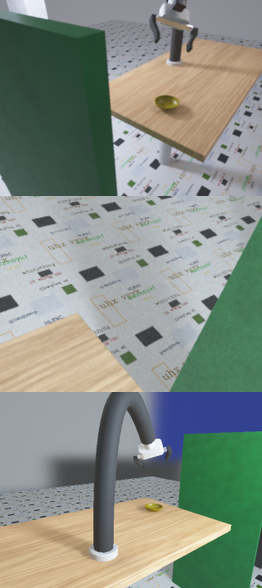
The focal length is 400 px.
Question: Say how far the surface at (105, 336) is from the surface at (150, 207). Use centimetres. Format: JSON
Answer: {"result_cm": 96}

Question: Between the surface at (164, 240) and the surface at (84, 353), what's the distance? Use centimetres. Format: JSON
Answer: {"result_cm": 164}

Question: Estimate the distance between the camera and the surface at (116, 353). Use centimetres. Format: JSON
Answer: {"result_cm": 146}

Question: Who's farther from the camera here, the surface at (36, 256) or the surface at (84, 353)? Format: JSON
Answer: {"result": "surface at (36, 256)"}

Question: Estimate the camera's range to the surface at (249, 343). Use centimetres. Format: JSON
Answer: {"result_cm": 75}

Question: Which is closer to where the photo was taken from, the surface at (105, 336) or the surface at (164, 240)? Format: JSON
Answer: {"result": "surface at (105, 336)"}

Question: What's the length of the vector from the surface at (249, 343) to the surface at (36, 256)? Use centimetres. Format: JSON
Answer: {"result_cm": 118}

